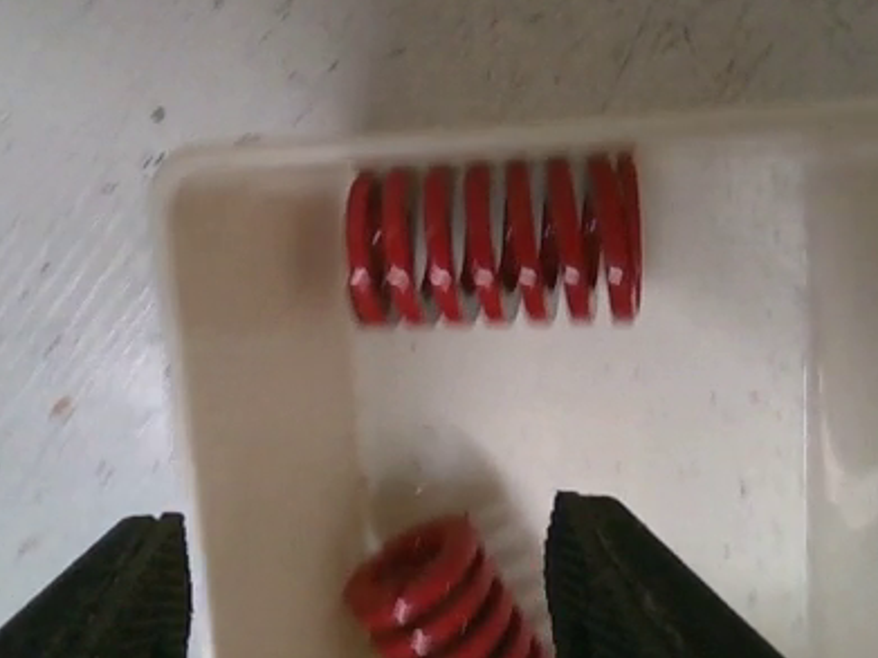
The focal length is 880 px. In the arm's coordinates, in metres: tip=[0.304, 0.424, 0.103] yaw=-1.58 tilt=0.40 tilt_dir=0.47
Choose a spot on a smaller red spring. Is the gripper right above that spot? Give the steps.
Smaller red spring: pixel (432, 602)
Going straight down, the gripper lands at: (439, 357)
Error right in the image ≈ 0.001 m
Error up in the image ≈ -0.042 m
Image right, in the arm's axes = (cos(yaw), sin(yaw)) = (cos(-1.58), sin(-1.58)) = (-0.009, -1.000)
Image up, in the arm's axes = (-sin(yaw), cos(yaw)) = (1.000, -0.009)
Move = error right · image right + error up · image up = 0.001 · (-0.009, -1.000) + (-0.042) · (1.000, -0.009) = (-0.042, -0.001) m
Target = tip + move = (0.304, 0.424) + (-0.042, -0.001) = (0.262, 0.423) m
Length of the move = √((-0.042)² + (-0.001)²) = 0.042 m
Lined up (within 0.02 m)? 0.042 ≥ 0.02, so no
